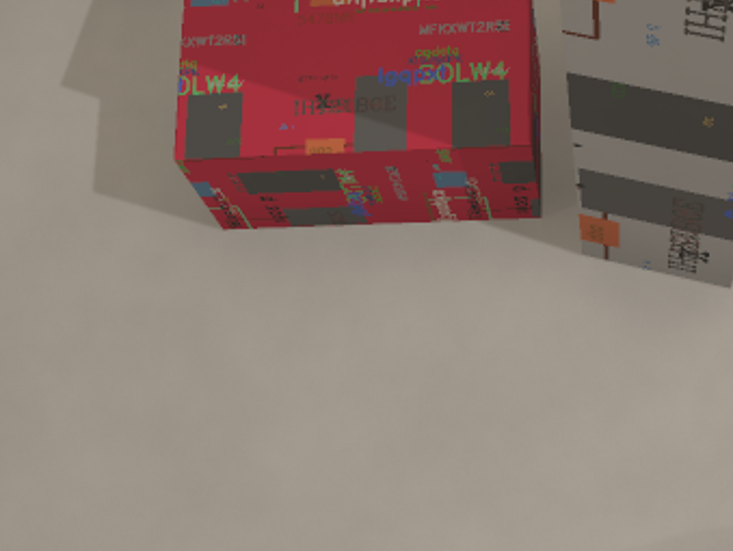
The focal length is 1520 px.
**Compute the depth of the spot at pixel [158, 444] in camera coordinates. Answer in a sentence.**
The camera is 59 centimeters from the spot at pixel [158, 444].

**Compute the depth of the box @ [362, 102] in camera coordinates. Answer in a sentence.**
The camera is 55 centimeters from the box @ [362, 102].

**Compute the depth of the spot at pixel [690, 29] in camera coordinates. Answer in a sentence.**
The camera is 40 centimeters from the spot at pixel [690, 29].

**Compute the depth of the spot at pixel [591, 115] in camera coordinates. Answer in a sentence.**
The camera is 47 centimeters from the spot at pixel [591, 115].

